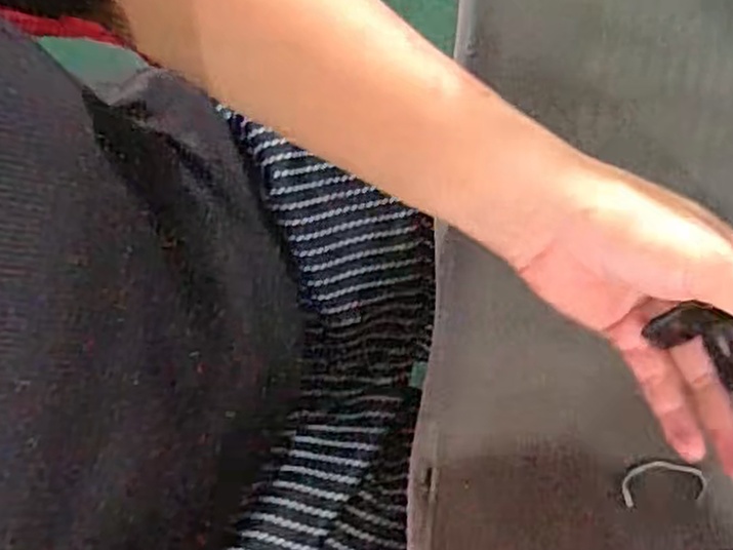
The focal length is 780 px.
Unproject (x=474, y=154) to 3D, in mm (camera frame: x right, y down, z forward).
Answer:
(39, -44, 281)

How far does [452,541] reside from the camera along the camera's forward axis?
1.197 ft

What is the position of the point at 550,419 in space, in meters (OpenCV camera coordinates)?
(0.084, 0.065, 0.355)

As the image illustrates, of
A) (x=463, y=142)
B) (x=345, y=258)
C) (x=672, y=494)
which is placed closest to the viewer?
(x=463, y=142)

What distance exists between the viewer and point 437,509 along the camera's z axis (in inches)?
14.50

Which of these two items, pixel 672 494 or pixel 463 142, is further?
pixel 672 494

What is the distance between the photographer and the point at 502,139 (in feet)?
0.914

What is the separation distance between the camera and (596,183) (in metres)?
0.263

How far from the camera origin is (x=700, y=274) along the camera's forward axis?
0.833 feet

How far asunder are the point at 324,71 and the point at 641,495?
22.5 centimetres

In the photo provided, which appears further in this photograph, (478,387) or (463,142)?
(478,387)

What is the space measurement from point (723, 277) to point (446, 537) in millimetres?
180

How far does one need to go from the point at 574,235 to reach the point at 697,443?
104mm

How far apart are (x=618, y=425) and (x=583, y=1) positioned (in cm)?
20.1

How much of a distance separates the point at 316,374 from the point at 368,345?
3.3cm

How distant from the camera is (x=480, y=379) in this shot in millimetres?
362

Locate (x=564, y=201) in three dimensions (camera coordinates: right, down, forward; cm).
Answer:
(6.9, -2.6, 26.6)

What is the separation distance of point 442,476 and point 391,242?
0.154 m

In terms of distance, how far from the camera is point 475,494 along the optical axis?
0.365 m

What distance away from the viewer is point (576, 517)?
1.147 ft

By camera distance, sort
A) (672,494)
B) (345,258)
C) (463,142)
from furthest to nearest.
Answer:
(345,258) > (672,494) > (463,142)

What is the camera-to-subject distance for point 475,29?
369 millimetres
